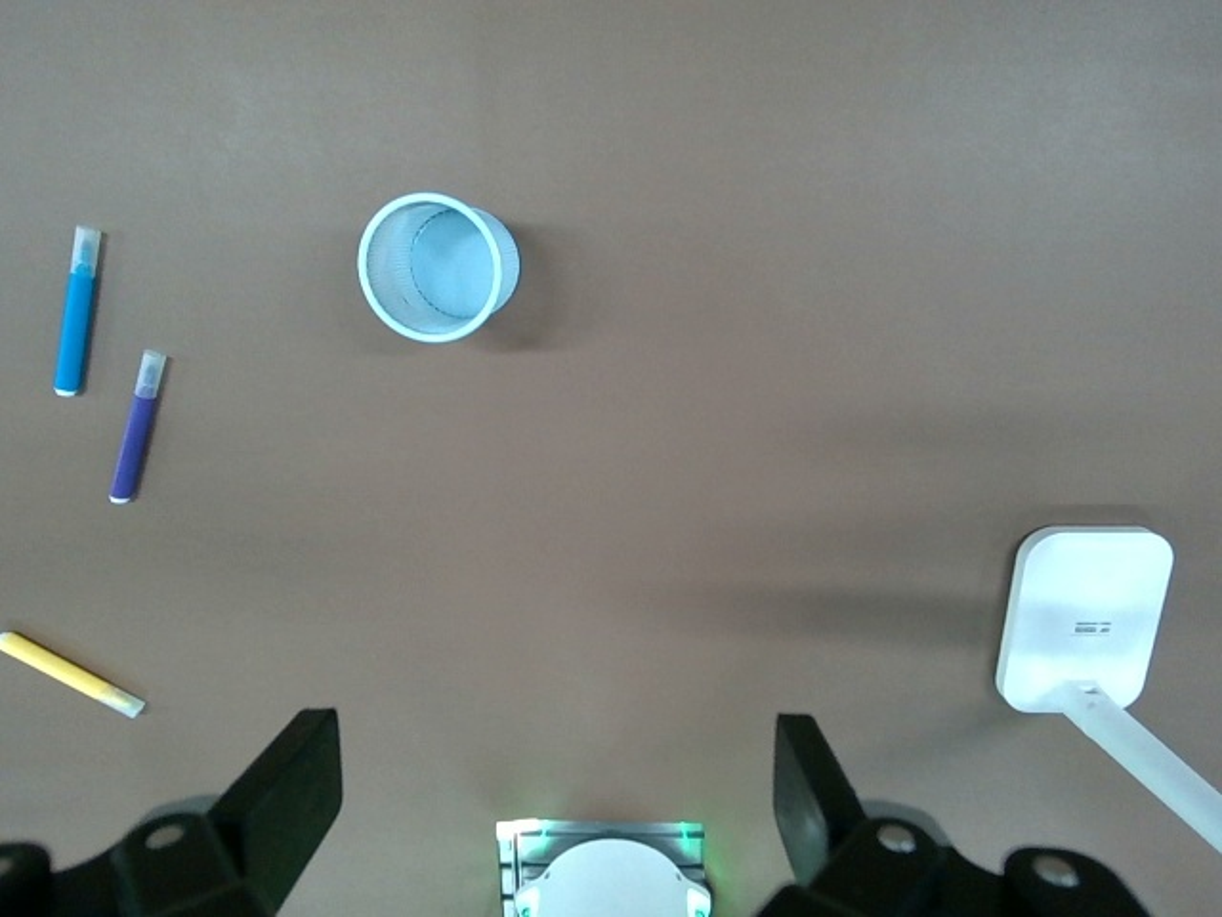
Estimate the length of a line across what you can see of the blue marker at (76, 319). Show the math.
Actual span ≈ 13.3 cm
Edge pixels: (67, 396), (88, 228)
Apparent span = √((88 − 67)² + (396 − 228)²) = 169 px
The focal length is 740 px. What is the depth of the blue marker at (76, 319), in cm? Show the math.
Depth = focal length × actual span ÷ apparent span = 740 × 13.3 ÷ 169 = 58.2 cm
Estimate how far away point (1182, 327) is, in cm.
55.7
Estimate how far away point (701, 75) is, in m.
0.51
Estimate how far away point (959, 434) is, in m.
0.58
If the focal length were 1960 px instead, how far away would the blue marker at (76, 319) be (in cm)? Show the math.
Depth = focal length × actual span ÷ apparent span = 1960 × 13.3 ÷ 169 = 154.2 cm
